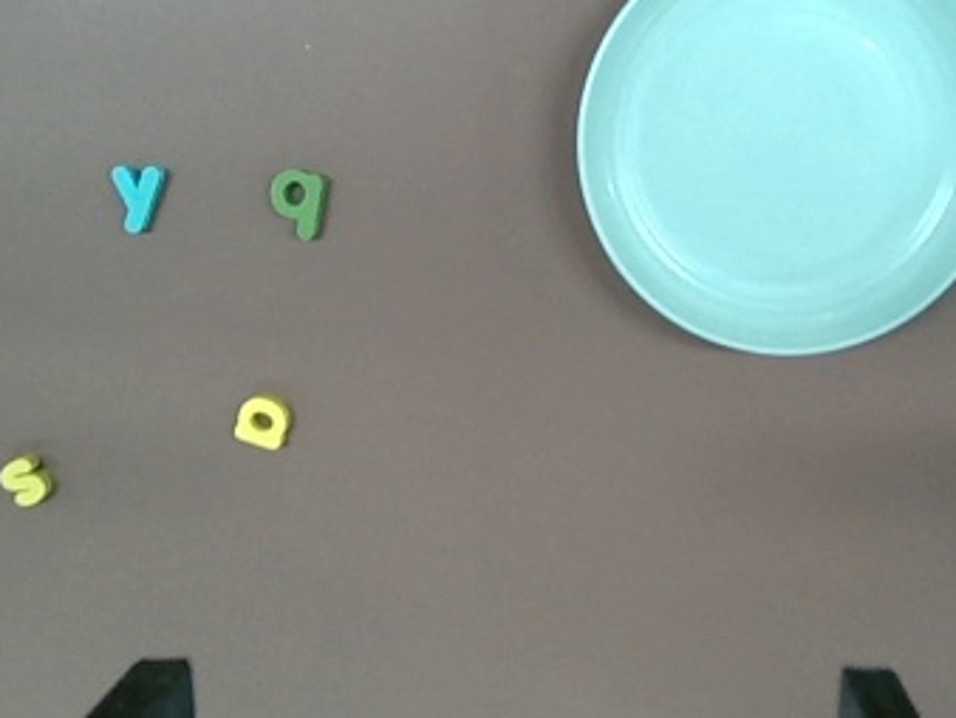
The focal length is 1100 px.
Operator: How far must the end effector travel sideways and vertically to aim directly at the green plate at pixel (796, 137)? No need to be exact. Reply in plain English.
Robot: 11 cm right and 9 cm up to line up with the green plate.
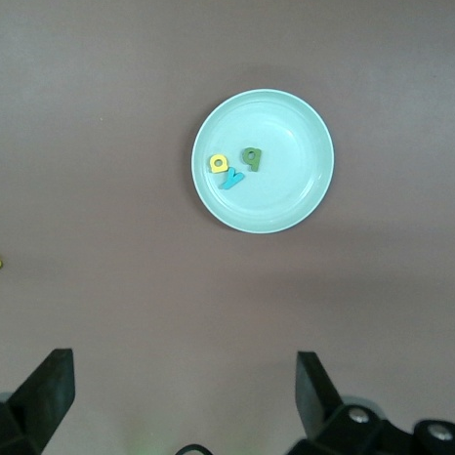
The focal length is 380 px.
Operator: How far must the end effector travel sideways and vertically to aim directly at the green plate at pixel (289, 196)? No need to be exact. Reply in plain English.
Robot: 13 cm right and 5 cm up to line up with the green plate at pixel (289, 196).
